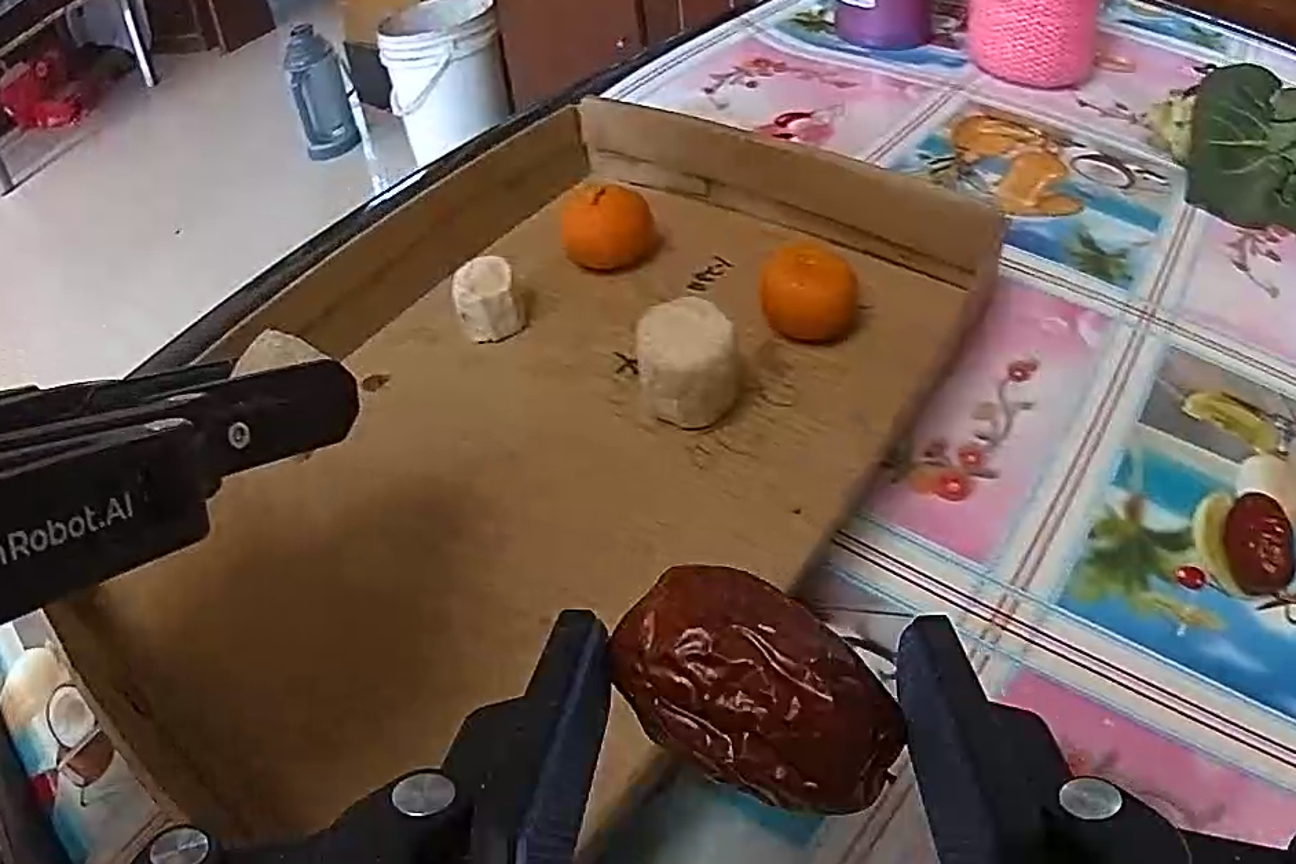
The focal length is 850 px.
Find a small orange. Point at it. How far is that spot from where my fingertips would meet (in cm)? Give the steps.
Where the fingertips would meet: at (753, 645), depth ~ 12.9 cm
Small orange: at (809, 292), depth ~ 27.4 cm
Forward = object depth - fingertip depth = 27.4 - 12.9 = 14.5 cm
Right of the fingertips ~ 2.0 cm
Down from the fingertips ~ -7.6 cm
Distance = sqrt(forward**2 + right**2 + down**2) = sqrt(14.5**2 + 2.0**2 + (-7.6)**2) = 16.5 cm
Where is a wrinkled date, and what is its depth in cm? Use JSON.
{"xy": [732, 677], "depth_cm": 10.8}
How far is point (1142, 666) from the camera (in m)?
0.202
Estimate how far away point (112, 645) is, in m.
0.206
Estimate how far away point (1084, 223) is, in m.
0.344
